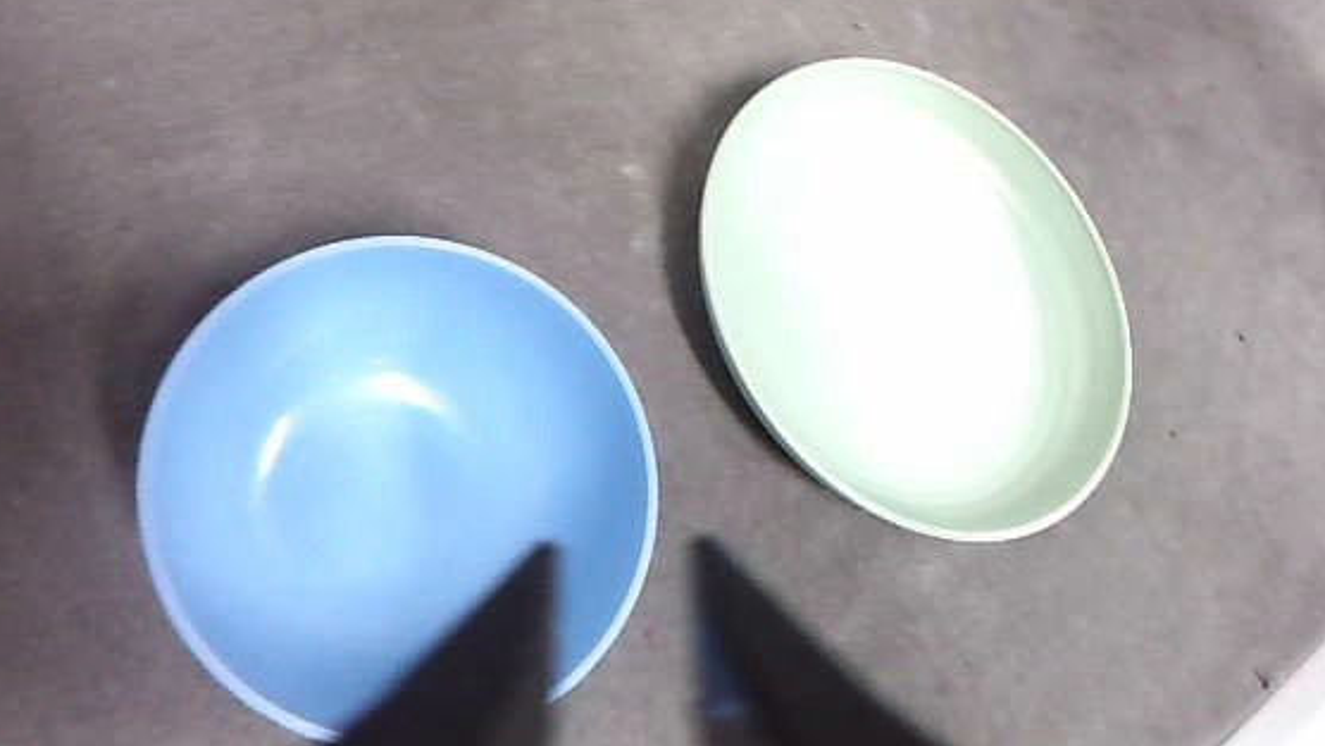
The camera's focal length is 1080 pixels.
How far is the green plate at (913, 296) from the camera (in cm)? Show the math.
Physical size: about 19.9 cm
Opposite edges: (780, 77), (1047, 522)
Size in pixels = sqrt((1047 - 780)^2 + (522 - 77)^2) = 519 px
Distance = focal length * physical size / size in pixels = 1080 * 19.9 / 519 = 41.4 cm
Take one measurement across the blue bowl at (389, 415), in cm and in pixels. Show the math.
Physical size: about 13.9 cm
Opposite edges: (140, 525), (649, 433)
Size in pixels = sqrt((649 - 140)^2 + (525 - 433)^2) = 517 px
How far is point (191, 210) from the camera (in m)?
0.344
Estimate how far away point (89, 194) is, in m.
0.333
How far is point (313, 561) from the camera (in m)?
0.316
